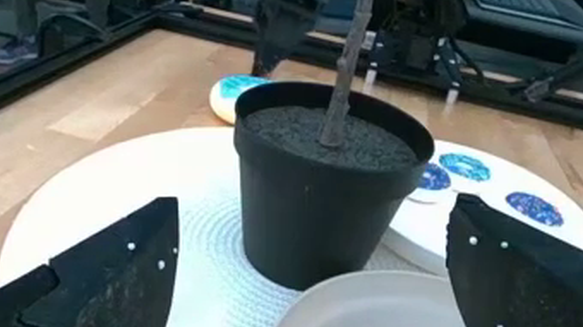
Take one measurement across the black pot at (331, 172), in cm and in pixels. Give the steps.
Actual size ≈ 9.9 cm
Edges: (242, 185), (415, 185)
Apparent size = 415 - 242 = 173 px
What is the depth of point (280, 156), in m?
0.29
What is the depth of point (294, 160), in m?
0.29
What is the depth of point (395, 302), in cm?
33.3
